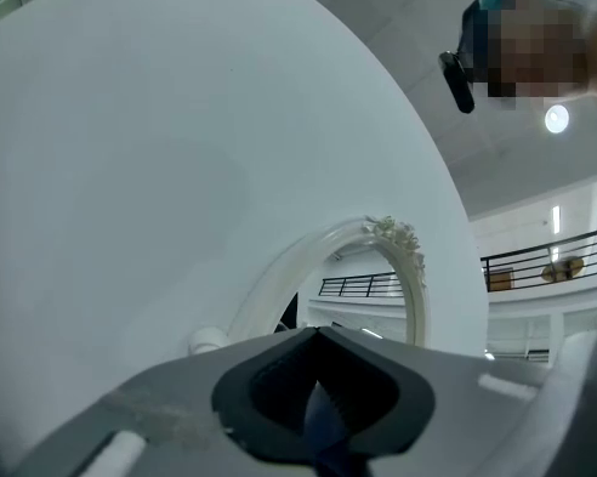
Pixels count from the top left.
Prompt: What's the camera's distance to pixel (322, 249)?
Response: 13 in

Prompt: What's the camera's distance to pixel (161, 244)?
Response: 10 in

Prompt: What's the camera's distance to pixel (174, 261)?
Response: 10 in

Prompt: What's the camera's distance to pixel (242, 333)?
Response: 10 in

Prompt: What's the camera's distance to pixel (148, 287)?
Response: 9 in

